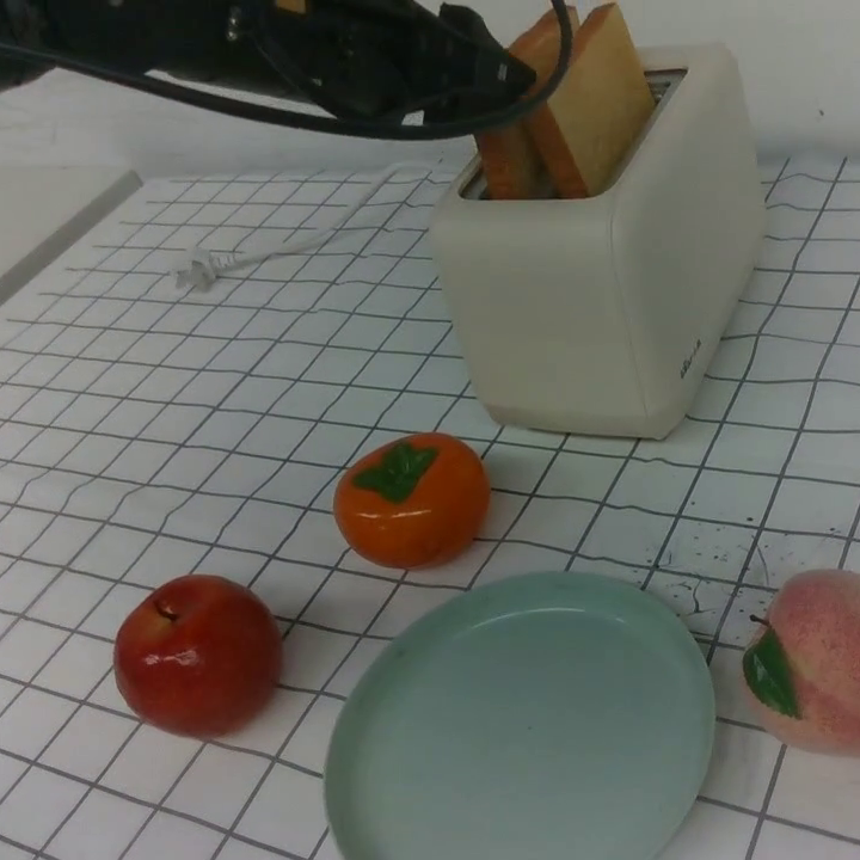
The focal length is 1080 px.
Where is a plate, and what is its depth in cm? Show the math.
Position in the image: (528, 720)
Edge pixels: (339, 716), (714, 716)
Size in the image = 714 - 339 = 375 px
Physical size: about 18.4 cm
Distance from the camera = focal length * physical size / size in the image = 1080 * 18.4 / 375 = 53.0 cm
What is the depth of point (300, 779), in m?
0.535
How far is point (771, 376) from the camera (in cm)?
67.5
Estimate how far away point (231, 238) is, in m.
1.038
